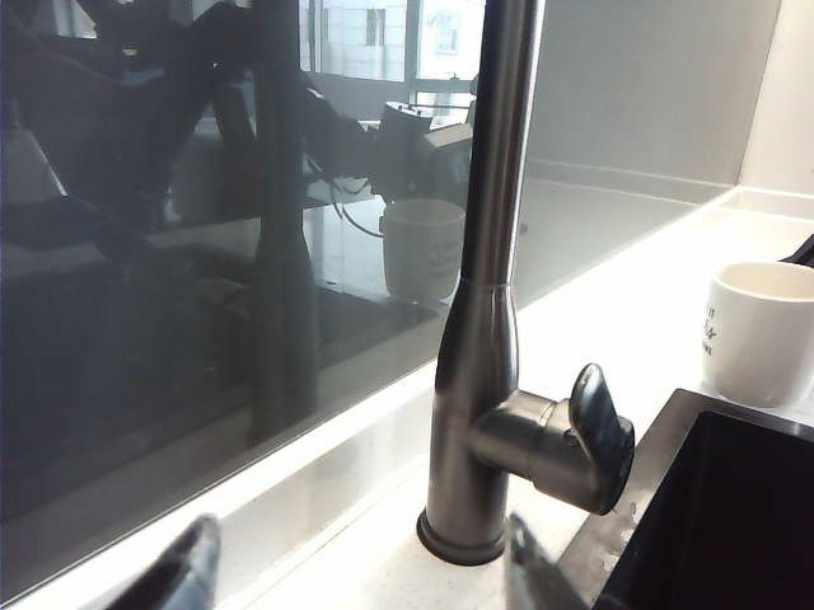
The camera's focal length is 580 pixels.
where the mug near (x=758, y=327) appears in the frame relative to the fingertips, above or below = above
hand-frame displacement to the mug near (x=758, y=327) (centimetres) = right: 26.0, then down: 14.4, then forward: 30.9
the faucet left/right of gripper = right
